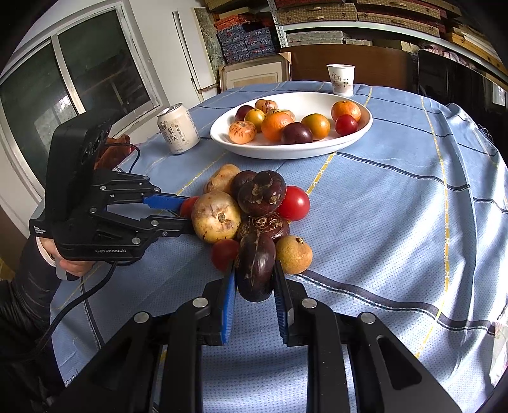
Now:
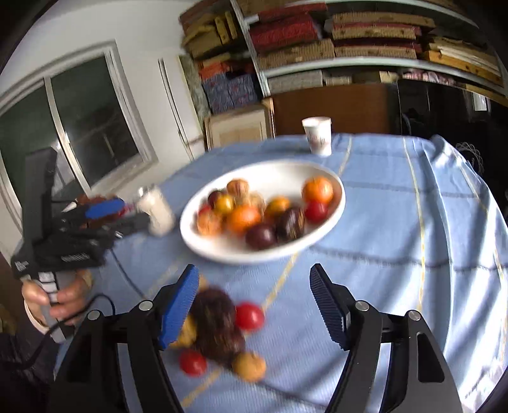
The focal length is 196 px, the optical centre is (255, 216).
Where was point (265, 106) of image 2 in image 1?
[283, 57]
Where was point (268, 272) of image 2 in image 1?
[305, 168]
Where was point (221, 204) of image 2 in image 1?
[252, 115]
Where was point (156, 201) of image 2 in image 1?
[182, 117]
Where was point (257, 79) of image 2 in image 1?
[276, 32]
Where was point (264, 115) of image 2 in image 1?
[280, 65]
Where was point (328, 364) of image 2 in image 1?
[376, 254]
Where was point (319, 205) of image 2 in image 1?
[351, 119]
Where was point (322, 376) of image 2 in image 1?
[373, 265]
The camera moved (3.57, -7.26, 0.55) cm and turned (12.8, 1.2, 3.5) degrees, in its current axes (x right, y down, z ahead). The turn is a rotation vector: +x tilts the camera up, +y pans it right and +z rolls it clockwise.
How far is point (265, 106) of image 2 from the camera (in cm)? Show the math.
In image 1: (283, 57)
Lens distortion: too large to triangulate
Estimated depth ~ 122.4 cm
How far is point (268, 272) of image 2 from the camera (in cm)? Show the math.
In image 1: (305, 168)
Lens distortion: small
Corrected for the turn = (305, 168) rotated by (-12.8, -1.2, -3.5) degrees = (298, 210)
Disparity in y = 210 - 272 = -62 px
Pixels from centre = 210 - 216 = -6 px
Depth = (focal length * move down - pixels from centre * move ahead) / disparity = (196 * (-7.26) - (-6) * 0.55) / (-62) = (-1422.96 - (-3.3)) / (-62) = -1419.66 / (-62) = 22.9 cm
